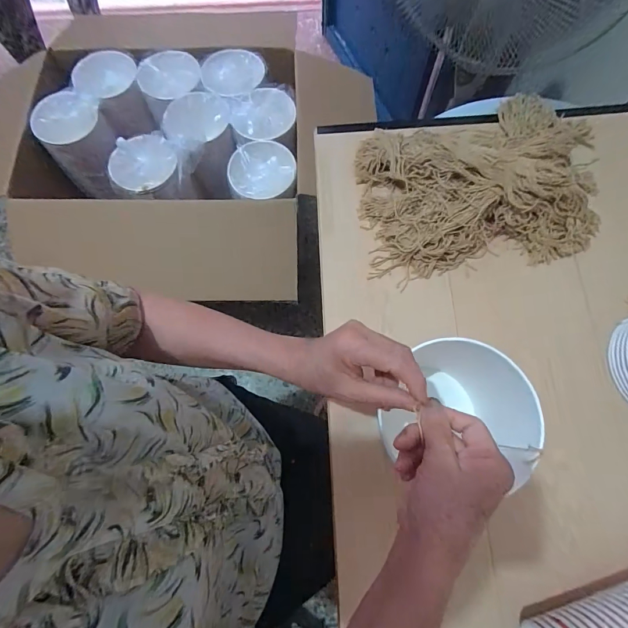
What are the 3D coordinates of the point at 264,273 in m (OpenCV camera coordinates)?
(-0.115, -0.095, 0.829)

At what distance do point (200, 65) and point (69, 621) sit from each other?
1098mm

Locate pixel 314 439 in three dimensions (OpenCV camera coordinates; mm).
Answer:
(1, 216, 608)

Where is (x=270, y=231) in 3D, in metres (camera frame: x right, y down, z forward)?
(-0.099, -0.190, 0.811)

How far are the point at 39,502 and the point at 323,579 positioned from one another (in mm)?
425

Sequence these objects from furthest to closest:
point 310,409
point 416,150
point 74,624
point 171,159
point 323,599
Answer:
1. point 171,159
2. point 310,409
3. point 416,150
4. point 323,599
5. point 74,624

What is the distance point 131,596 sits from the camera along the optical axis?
0.234 metres

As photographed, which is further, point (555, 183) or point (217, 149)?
point (217, 149)

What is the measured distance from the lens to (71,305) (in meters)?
0.319

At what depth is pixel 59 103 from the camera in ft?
2.850

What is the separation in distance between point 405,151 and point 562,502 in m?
0.552

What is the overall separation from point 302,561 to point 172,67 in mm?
1105

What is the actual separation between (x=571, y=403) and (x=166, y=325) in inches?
22.33

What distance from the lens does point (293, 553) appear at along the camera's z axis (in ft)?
1.716

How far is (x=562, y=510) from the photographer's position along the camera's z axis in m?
0.470

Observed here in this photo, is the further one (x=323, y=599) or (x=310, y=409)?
(x=310, y=409)

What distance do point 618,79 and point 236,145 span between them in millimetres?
834

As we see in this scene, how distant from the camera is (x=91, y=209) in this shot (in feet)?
2.594

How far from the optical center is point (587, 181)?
0.571 metres

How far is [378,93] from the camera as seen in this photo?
137.7 centimetres

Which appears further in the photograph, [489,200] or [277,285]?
[277,285]

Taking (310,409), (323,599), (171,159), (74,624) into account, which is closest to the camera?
(74,624)

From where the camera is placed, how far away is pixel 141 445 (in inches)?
10.96
